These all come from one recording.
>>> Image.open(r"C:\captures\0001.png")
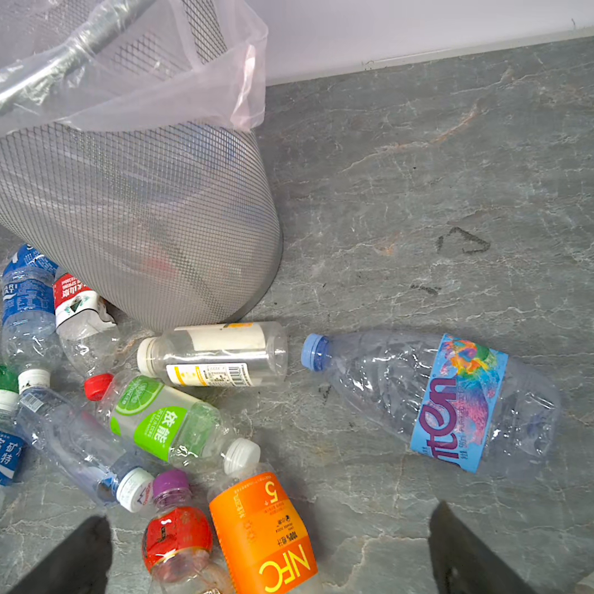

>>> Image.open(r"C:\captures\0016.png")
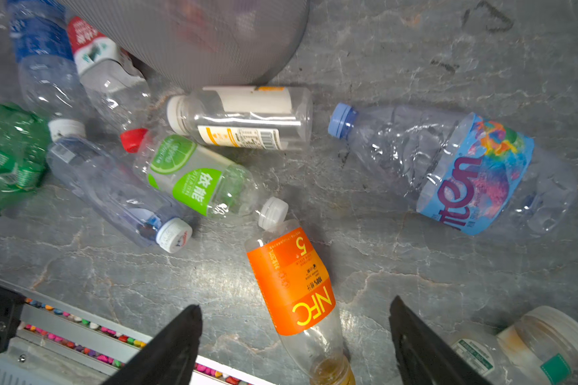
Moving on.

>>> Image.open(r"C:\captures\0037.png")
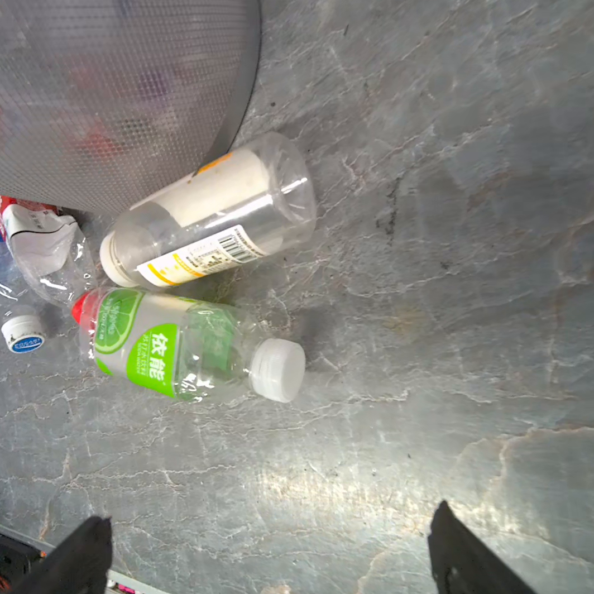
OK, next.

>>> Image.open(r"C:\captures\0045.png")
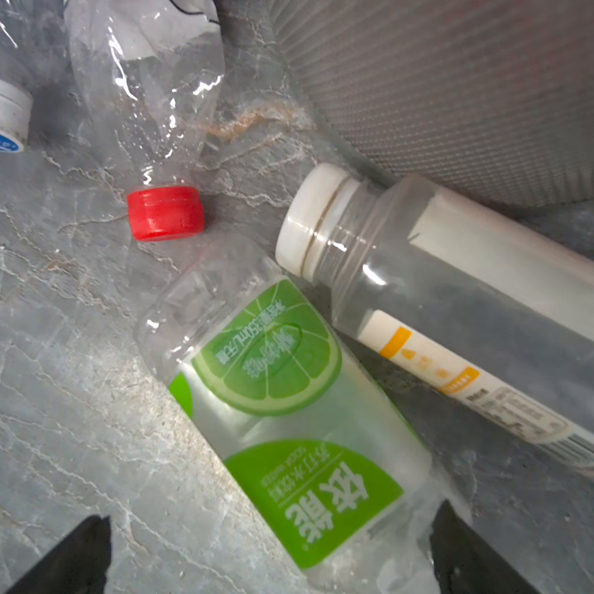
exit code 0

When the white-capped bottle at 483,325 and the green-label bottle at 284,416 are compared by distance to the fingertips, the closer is the green-label bottle.
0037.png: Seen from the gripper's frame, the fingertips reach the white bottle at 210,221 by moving 31 mm left, 40 mm up and 150 mm forward.
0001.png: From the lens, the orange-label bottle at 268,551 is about 270 mm away.
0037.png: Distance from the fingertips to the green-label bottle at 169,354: 144 mm.
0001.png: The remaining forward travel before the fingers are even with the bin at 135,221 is 214 mm.
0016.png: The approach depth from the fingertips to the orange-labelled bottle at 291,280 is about 78 mm.
